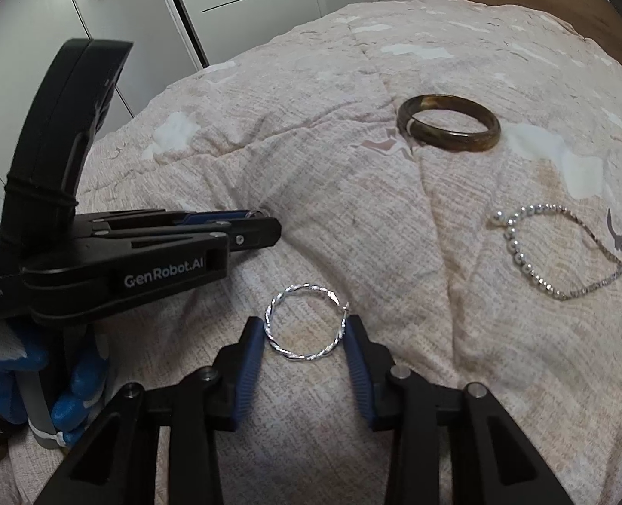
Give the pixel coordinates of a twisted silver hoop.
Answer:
(303, 356)

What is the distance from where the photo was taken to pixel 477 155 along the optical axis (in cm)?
12.5

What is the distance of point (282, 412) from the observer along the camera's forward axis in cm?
8.9

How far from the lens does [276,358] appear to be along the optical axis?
0.10m

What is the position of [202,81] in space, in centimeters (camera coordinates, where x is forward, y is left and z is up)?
(34.0, 17.6, 28.1)

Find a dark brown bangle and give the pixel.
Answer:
(449, 142)

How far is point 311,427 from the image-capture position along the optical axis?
8.3cm

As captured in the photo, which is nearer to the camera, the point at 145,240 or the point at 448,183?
the point at 145,240

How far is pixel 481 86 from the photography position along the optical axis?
6.82 inches

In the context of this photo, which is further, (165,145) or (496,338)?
(165,145)

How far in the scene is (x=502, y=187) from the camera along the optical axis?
108mm

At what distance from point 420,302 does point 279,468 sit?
85 millimetres

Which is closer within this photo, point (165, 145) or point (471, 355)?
point (471, 355)

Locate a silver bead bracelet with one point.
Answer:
[518,257]

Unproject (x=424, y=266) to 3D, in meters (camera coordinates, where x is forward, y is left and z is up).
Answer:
(0.102, -0.047, -0.006)

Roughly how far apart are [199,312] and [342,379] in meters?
0.08

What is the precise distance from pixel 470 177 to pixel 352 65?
215 millimetres

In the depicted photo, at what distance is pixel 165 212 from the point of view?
0.14 metres

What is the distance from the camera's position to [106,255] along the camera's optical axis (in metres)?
0.06

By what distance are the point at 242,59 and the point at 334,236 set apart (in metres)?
0.48
